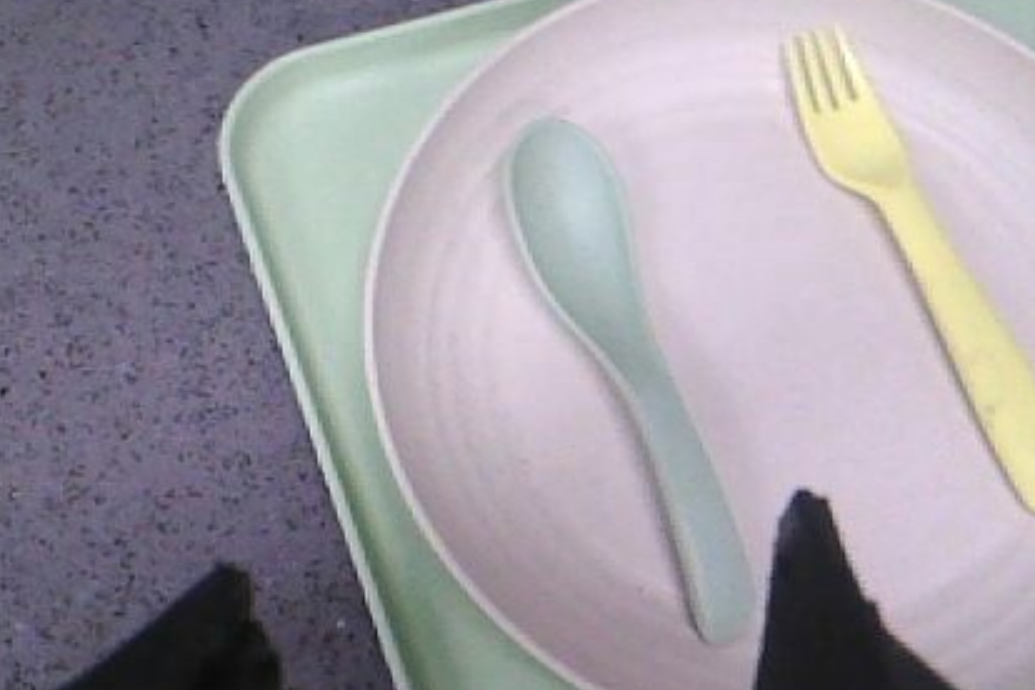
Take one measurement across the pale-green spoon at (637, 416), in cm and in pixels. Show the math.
Actual size ≈ 15.4 cm
Endpoints: (540, 124), (713, 643)
Apparent size = √((713 − 540)² + (643 − 124)²) = 547 px
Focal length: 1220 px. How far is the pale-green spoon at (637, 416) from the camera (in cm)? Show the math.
Depth = focal length × actual size / apparent size = 1220 × 15.4 / 547 = 34.3 cm
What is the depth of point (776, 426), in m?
0.341
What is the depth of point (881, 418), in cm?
34.5
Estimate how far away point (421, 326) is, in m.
0.333
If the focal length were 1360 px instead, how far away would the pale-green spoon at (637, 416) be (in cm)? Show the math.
Depth = focal length × actual size / apparent size = 1360 × 15.4 / 547 = 38.3 cm
